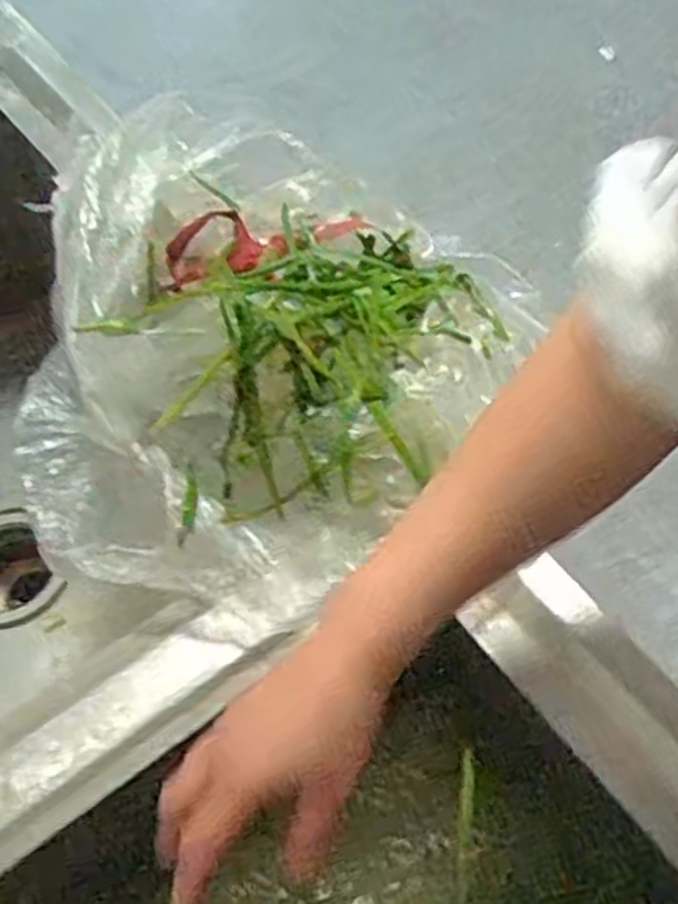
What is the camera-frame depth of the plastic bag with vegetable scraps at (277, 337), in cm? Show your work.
Edges: (57, 179), (470, 427)
Actual size across the line of sight ≈ 31.5 cm
Size in the image = sqrt((470 - 57)^2 + (427 - 179)^2) = 482 px
Focal length ≈ 920 px
Depth = focal length * actual size / size in the image = 920 * 31.5 / 482 = 60.1 cm
